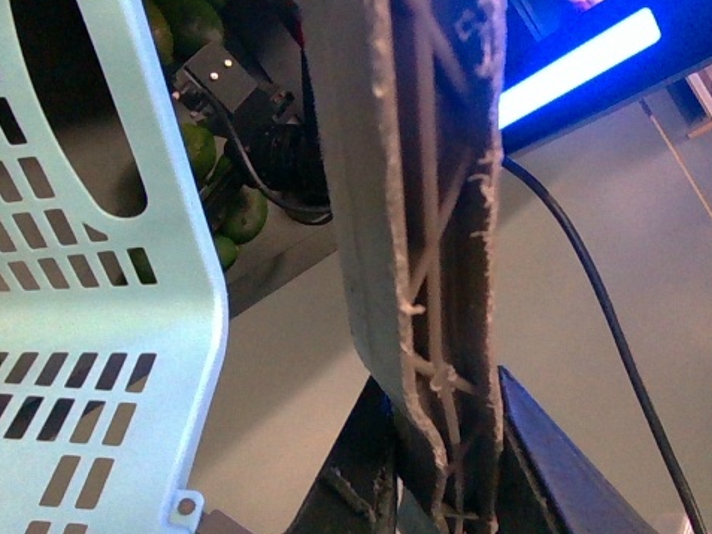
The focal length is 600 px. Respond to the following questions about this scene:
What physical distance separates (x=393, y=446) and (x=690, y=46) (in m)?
0.282

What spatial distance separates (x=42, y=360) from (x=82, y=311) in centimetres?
2.8

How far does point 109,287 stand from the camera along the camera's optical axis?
0.275 metres

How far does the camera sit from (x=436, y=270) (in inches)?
2.63

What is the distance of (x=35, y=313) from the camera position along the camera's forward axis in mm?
285

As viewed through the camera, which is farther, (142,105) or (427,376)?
(142,105)

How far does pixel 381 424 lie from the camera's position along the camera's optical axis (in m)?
0.077

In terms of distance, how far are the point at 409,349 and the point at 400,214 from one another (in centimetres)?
1.6

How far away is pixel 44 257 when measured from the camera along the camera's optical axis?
26.9 cm

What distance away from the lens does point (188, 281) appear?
10.53 inches

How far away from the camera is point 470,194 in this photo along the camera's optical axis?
0.065 metres

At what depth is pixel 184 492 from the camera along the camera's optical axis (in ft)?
0.706

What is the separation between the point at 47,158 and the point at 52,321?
8.4 centimetres

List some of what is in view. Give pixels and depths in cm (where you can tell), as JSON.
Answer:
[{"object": "basket", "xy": [33, 401], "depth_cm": 26.2}, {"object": "black cable", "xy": [623, 348]}]

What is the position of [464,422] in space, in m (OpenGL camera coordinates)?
(0.014, -0.020, -0.078)

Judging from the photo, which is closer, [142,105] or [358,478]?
[358,478]

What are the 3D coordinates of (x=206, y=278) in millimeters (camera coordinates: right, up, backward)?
(-65, -5, -265)
